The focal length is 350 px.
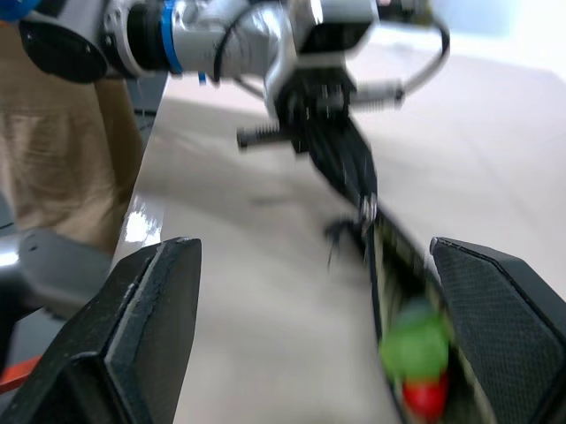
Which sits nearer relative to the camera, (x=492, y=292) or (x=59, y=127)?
(x=492, y=292)

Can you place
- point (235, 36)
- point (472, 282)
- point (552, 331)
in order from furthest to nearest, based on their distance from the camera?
1. point (235, 36)
2. point (472, 282)
3. point (552, 331)

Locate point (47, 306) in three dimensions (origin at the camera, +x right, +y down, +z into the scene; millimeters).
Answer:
(-238, 99, 358)

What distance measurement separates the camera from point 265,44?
0.265m

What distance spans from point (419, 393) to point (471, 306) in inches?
5.14

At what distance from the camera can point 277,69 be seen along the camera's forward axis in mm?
241

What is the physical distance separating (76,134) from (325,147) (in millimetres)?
585

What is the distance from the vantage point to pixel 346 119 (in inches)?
9.85

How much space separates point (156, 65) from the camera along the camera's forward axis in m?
0.305

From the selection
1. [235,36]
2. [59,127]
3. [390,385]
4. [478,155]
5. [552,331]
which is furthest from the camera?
[59,127]

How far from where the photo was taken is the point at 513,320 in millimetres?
68

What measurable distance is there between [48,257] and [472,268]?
0.399 meters

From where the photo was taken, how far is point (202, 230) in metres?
0.276

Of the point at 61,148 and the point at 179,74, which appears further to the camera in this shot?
the point at 61,148

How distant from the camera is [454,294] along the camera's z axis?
0.301 feet

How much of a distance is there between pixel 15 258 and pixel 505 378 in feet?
1.344

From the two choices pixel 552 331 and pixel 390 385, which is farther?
pixel 390 385

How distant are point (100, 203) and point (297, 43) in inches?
27.53

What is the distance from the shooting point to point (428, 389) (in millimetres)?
184

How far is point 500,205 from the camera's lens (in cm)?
35.6

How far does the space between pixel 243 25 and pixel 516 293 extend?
0.865 ft

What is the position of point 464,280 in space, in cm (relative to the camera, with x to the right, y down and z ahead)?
(4.7, 1.7, 8.6)

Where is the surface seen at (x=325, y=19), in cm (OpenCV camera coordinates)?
(2.7, -10.7, 19.3)
